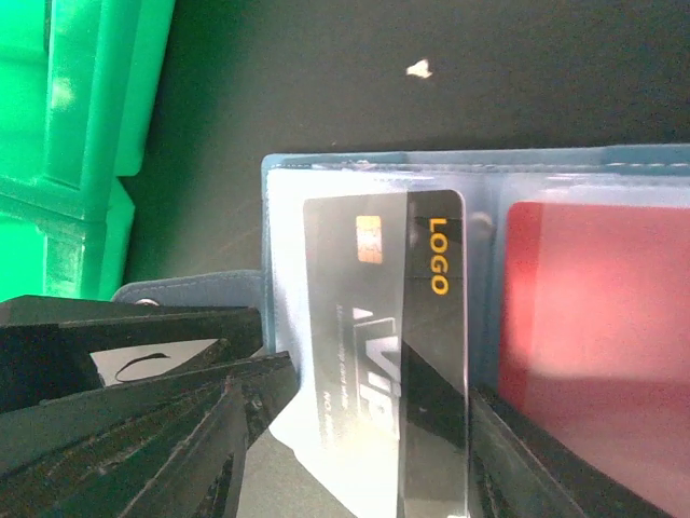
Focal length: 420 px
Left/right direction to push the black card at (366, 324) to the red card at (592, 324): right.
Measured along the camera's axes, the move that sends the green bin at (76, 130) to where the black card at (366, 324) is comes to 11 centimeters to the right, 7 centimeters down and 6 centimeters back.
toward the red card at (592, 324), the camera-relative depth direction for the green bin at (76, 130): closer
